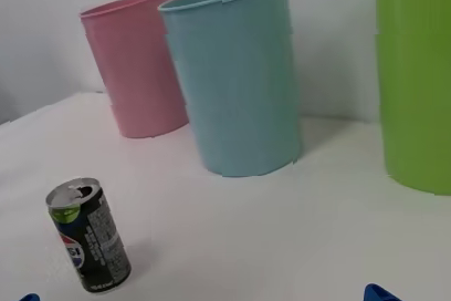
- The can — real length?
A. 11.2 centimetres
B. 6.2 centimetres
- A.
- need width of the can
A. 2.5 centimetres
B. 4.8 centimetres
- B.
